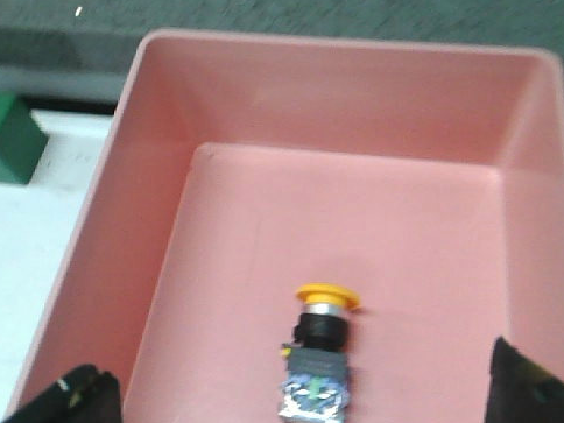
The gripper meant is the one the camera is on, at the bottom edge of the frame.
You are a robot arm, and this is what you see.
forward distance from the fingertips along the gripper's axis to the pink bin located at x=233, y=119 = 0.300 metres
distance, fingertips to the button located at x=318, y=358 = 0.196 metres
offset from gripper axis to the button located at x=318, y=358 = Right: 0.012 metres, then down: 0.095 metres
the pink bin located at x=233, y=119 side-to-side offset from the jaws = Left: 0.042 metres
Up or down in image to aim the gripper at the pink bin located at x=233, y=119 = Up
